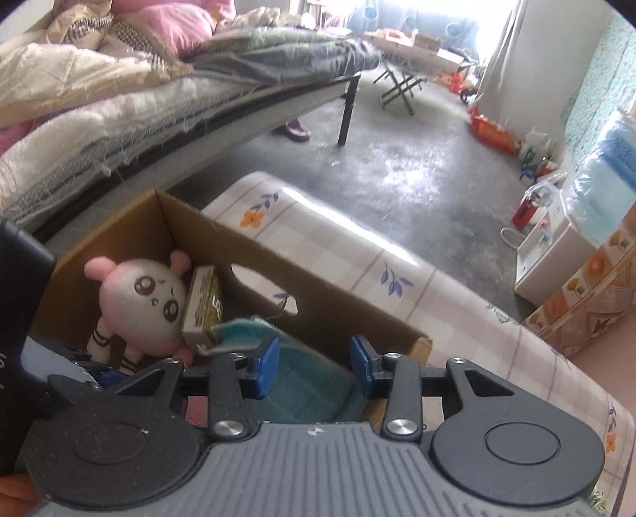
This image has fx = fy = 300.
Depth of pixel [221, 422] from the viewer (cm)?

Relative to the camera, pixel [221, 422] sits at a depth of 5.8 cm.

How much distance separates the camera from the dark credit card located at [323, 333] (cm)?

This image doesn't seem to have a dark credit card in it.

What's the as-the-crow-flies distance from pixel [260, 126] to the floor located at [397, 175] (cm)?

A straight line from pixel [260, 126] to the floor located at [397, 175] would be 69.0 cm long.

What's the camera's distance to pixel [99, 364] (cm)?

Along the camera's viewing axis, pixel [99, 364] is 18.4 cm out.

